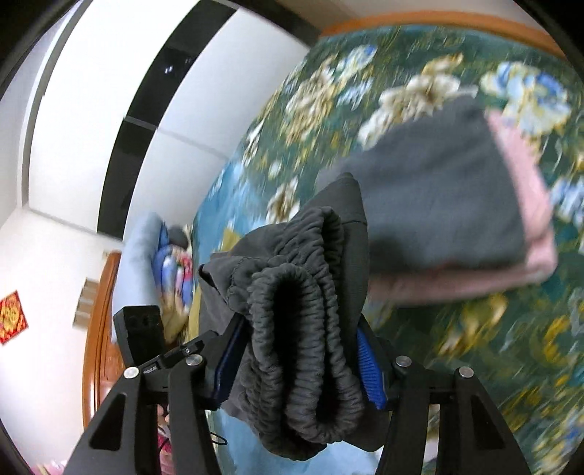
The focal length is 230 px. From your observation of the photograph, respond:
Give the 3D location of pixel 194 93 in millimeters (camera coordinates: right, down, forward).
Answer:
(-688, -1100, 1101)

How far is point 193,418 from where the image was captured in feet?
0.153

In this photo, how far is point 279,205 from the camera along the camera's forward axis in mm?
630

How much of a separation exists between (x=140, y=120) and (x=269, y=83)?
950mm

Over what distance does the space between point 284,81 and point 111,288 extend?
1.708 meters

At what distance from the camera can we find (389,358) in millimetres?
76

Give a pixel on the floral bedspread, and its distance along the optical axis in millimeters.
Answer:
(475, 347), 191 millimeters

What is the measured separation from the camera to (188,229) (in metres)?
1.431

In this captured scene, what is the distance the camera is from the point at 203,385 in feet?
0.215

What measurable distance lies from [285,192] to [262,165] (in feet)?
0.926

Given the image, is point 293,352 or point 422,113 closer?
point 293,352

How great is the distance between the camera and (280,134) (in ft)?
2.545

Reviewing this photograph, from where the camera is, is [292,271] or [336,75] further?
[336,75]

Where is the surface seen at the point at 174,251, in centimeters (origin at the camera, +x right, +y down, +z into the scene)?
(-73.5, -3.5, 121.7)

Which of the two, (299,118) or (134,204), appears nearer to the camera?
(299,118)

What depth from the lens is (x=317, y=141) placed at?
0.564m

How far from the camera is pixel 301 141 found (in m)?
0.629

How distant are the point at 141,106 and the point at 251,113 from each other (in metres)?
0.820
